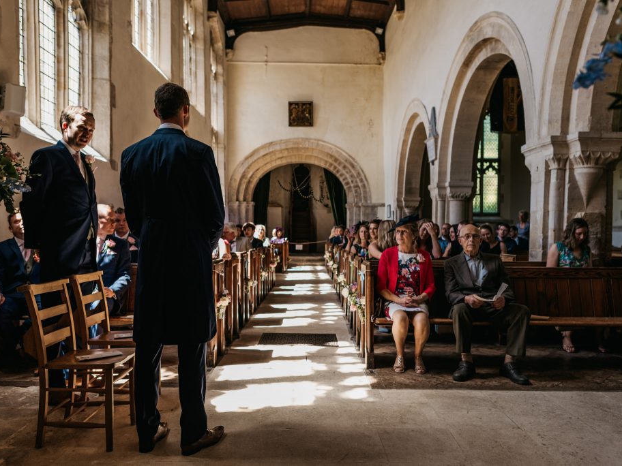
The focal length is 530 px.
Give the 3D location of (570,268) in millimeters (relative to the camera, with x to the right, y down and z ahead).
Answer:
(2178, 295, 4468)

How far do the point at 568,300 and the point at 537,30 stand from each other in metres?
3.03

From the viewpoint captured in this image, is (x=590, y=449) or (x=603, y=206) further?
(x=603, y=206)

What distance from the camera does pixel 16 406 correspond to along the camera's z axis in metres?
3.06

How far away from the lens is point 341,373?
386 centimetres

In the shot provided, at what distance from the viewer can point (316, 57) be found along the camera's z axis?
1631cm

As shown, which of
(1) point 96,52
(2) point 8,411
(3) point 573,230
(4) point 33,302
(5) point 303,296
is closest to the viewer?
(4) point 33,302

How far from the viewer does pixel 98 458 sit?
237 cm

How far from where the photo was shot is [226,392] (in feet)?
11.1

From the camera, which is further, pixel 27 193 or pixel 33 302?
pixel 27 193

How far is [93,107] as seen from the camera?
686 centimetres

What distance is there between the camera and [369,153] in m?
16.6

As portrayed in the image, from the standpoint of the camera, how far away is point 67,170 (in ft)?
9.70

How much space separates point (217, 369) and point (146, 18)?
741 cm

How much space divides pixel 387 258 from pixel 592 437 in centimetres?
198

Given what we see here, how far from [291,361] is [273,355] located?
0.26 metres

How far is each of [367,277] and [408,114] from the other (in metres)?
9.17

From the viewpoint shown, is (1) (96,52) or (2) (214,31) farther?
(2) (214,31)

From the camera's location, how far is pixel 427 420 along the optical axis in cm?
286

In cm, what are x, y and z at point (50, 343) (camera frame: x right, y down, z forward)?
(-122, 52, 247)

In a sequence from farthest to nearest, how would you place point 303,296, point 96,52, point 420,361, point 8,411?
1. point 303,296
2. point 96,52
3. point 420,361
4. point 8,411

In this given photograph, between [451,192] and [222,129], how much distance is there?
8.28 m

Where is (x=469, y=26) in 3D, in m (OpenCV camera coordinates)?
(2.35, -3.06, 7.88)
